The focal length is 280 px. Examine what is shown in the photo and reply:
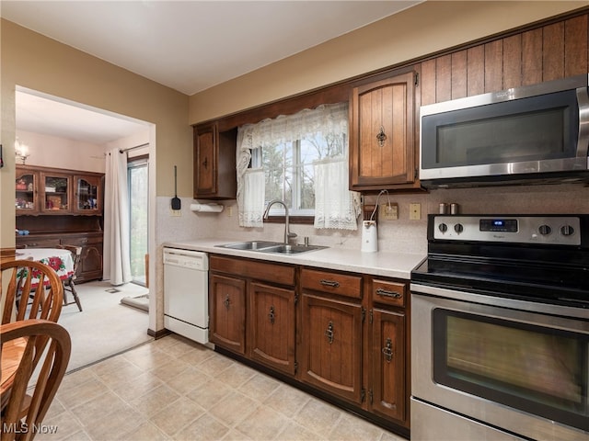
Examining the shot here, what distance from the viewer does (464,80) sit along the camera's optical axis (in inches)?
61.0

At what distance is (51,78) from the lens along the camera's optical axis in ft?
6.50

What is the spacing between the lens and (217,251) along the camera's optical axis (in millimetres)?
2211

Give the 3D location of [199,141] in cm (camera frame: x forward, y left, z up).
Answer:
(292, 100, 83)

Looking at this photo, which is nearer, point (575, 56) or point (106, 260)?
point (575, 56)

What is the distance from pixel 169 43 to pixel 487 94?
2.11 meters

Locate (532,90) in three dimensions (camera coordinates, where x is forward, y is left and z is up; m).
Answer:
(1.26, -1.08, 0.59)

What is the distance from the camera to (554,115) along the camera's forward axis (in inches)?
48.6

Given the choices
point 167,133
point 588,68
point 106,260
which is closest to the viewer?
point 588,68

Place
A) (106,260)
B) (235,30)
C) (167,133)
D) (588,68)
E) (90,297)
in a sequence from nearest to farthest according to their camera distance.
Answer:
(588,68)
(235,30)
(167,133)
(90,297)
(106,260)

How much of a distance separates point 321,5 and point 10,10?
1916 millimetres

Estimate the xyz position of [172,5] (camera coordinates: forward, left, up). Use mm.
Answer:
(1689, 741, 1306)

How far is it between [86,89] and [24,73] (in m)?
0.36

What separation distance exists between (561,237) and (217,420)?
2.05m

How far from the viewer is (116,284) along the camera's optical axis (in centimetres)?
448

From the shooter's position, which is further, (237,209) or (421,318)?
(237,209)

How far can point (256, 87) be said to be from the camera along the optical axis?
2.41 m

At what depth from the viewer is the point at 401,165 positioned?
1714mm

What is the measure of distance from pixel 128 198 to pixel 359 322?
4519mm

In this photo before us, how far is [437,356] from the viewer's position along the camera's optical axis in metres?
1.30

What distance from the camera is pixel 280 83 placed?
2260 mm

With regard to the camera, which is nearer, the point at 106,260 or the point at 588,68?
the point at 588,68

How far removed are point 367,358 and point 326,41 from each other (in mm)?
2121
